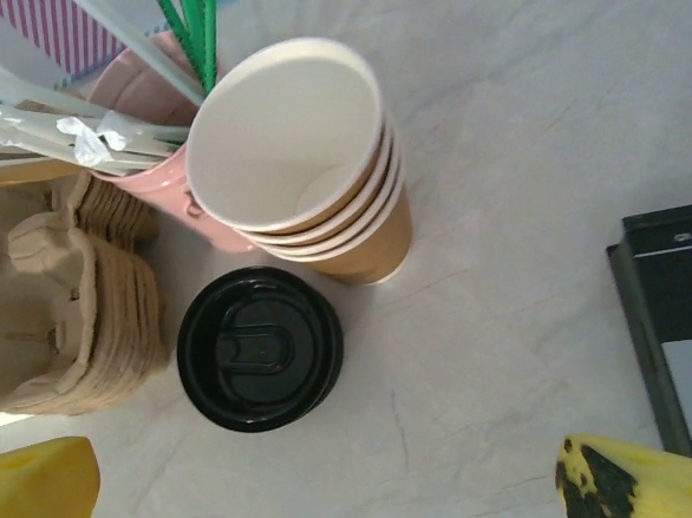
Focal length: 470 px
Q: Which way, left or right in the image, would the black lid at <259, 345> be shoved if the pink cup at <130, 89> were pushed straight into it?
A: Right
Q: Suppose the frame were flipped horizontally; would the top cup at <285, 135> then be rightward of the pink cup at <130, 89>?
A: No
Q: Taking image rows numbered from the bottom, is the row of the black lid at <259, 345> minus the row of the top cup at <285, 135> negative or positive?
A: Negative
